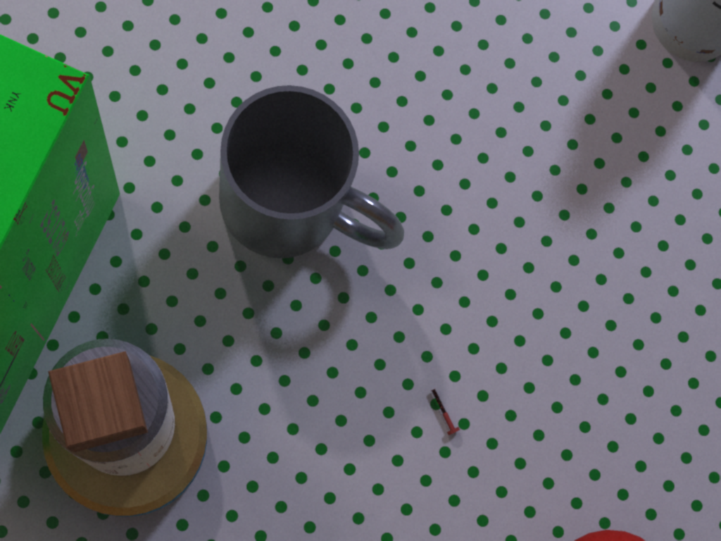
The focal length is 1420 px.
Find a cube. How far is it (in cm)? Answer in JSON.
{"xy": [97, 401], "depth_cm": 57.4}
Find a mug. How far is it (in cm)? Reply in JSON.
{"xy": [295, 174], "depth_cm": 80.3}
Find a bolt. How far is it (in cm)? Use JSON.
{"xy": [445, 414], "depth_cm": 78.5}
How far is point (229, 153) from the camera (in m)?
0.753
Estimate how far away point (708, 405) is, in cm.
80.7
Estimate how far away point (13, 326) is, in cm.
66.9
